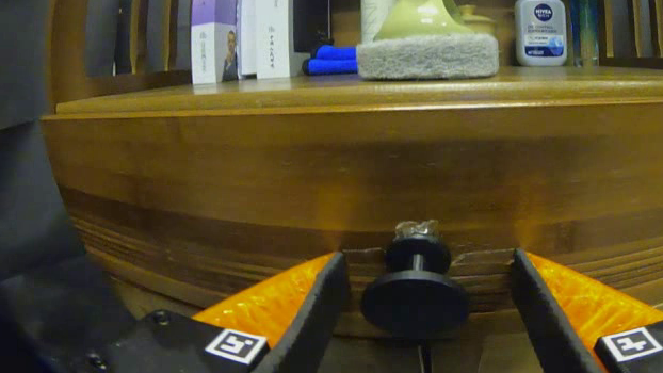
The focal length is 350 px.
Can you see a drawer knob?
Yes.
